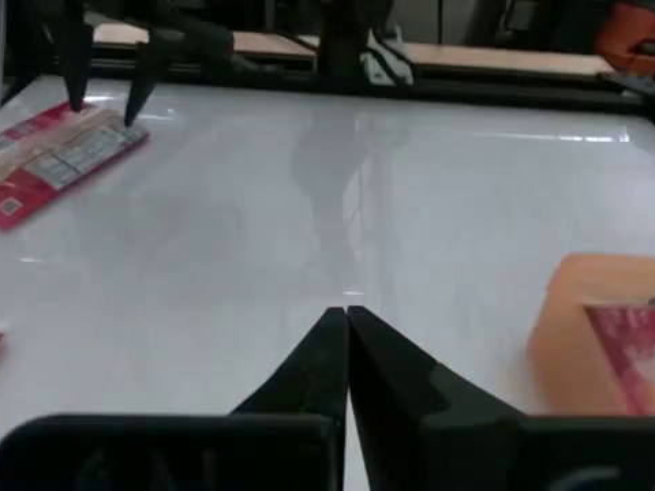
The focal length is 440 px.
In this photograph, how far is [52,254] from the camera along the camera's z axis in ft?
0.992

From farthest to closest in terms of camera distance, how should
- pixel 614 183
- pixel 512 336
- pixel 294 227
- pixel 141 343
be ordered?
pixel 614 183 > pixel 294 227 > pixel 512 336 > pixel 141 343

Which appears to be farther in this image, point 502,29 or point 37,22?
point 502,29

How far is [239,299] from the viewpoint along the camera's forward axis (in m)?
0.294

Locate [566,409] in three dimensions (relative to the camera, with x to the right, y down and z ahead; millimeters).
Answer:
(125, 87, 238)

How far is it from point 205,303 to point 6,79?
39.2 centimetres

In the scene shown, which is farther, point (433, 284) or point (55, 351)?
point (433, 284)

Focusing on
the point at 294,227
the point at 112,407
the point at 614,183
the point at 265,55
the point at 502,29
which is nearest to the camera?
the point at 112,407

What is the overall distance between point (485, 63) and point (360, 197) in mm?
317

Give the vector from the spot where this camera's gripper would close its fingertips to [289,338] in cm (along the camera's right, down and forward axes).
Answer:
(-2.8, 4.0, 16.6)

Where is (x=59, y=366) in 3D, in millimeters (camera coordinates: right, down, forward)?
(-156, 70, 245)

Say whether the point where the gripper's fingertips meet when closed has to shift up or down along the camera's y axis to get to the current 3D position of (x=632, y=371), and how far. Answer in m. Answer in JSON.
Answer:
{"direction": "down", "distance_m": 0.040}

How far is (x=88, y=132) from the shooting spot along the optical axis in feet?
1.255

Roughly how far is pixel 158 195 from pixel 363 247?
6.89 inches

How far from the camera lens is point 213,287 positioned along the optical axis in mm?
298

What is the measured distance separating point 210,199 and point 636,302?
0.296 m

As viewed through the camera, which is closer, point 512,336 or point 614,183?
point 512,336

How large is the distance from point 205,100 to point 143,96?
5.51 inches

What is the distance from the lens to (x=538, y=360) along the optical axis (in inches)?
10.57

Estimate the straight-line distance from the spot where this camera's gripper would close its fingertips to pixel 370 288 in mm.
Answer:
204

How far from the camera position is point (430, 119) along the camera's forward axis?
487mm

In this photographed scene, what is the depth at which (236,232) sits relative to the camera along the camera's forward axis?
338 millimetres

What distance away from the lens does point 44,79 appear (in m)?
0.486

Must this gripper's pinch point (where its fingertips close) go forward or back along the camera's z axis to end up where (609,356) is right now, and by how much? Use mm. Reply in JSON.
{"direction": "forward", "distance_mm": 107}

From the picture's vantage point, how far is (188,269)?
1.009 feet

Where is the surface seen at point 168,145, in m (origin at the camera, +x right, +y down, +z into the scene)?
(-0.153, -0.096, 0.413)
